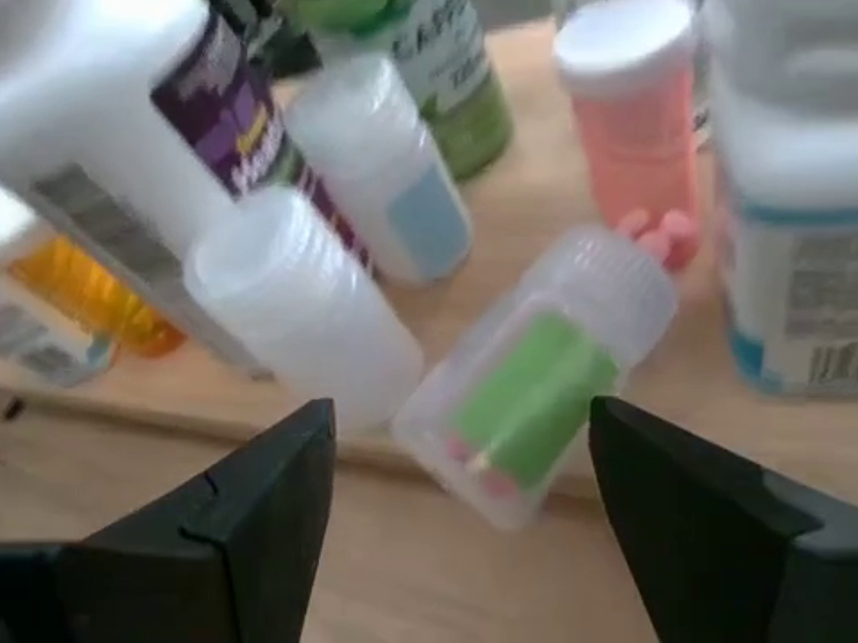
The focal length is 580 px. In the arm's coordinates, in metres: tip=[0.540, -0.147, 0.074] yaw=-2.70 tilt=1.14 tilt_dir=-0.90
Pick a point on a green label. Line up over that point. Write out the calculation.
Green label: at (538, 402)
Going straight down, the gripper lands at: (573, 543)
Error right in the picture ≈ 0.011 m, ignoring height (the point only appears left of the landing spot because of the viewpoint)
Error up in the picture ≈ 0.002 m
Picture right, in the arm's axes = (cos(yaw), sin(yaw)) = (cos(-2.70), sin(-2.70)) = (-0.904, -0.427)
Picture up, in the arm's axes = (-sin(yaw), cos(yaw)) = (0.427, -0.904)
Move = error right × picture right + error up × picture up = 0.011 × (-0.904, -0.427) + 0.002 × (0.427, -0.904) = (-0.009, -0.007) m
Target = tip + move = (0.540, -0.147) + (-0.009, -0.007) = (0.531, -0.154) m
Length of the move = √((-0.009)² + (-0.007)²) = 0.011 m
Lined up already (within 0.02 m)? 0.011 < 0.02, so yes
